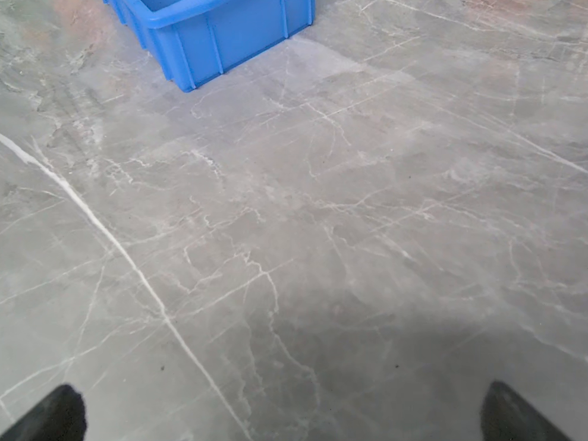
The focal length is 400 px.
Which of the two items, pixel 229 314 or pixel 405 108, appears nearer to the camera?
pixel 229 314

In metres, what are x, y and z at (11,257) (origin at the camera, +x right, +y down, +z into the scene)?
(-0.154, 0.018, 0.212)

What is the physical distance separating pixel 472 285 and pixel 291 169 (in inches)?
4.18

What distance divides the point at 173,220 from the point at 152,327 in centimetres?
5.5

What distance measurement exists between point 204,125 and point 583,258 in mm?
211

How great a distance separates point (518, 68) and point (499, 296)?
15.5 centimetres

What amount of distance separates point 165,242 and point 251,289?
2.13 inches

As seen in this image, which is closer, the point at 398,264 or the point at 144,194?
the point at 398,264

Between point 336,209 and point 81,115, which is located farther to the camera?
point 81,115

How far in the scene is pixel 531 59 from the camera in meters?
0.263

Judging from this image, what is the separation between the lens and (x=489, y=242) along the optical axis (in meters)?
0.197

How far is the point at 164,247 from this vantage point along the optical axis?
208 millimetres

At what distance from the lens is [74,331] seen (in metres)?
0.188

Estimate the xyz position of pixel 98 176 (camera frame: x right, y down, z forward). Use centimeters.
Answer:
(-12.0, -2.6, 23.8)

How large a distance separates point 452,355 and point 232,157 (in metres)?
0.148

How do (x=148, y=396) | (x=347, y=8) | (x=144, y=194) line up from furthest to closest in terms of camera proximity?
(x=347, y=8) > (x=144, y=194) > (x=148, y=396)

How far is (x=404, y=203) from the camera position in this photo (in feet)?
0.696

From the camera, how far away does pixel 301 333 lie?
181mm

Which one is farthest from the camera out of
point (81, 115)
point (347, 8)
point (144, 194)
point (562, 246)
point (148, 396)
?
point (347, 8)

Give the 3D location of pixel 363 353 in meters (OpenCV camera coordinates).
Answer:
(0.028, 0.050, 0.175)

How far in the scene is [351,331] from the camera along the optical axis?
18.0cm

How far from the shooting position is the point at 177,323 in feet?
0.614

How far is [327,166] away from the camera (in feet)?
0.750
